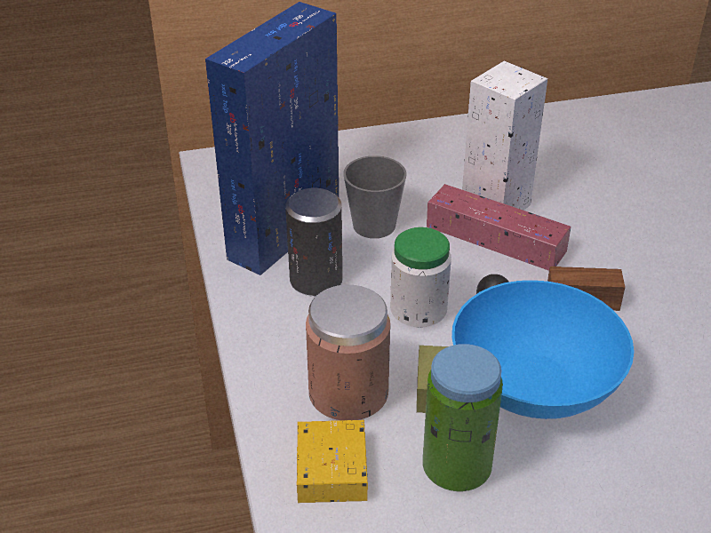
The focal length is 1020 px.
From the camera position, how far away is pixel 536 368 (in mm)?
1150

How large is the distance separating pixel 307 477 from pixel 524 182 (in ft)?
1.786

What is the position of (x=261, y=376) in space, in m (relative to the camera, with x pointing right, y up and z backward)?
(-0.106, -0.124, -1.146)

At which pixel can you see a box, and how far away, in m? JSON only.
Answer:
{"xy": [498, 226], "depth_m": 1.289}

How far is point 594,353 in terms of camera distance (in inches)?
44.97

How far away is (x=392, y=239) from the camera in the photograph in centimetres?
133.6

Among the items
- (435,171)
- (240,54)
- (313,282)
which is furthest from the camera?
(435,171)

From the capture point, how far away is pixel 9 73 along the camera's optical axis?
10.703 ft

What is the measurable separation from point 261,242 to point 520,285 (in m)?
0.320

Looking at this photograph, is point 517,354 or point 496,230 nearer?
point 517,354

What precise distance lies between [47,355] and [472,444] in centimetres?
153.8

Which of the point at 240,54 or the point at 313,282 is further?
the point at 313,282

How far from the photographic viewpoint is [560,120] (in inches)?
61.44

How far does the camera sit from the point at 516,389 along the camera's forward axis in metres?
1.124

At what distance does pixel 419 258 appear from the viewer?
3.742 ft

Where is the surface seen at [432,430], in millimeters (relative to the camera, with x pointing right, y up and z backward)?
(74, -158, -981)

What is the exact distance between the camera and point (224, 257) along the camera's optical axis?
1308 millimetres

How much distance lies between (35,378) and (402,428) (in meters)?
1.368
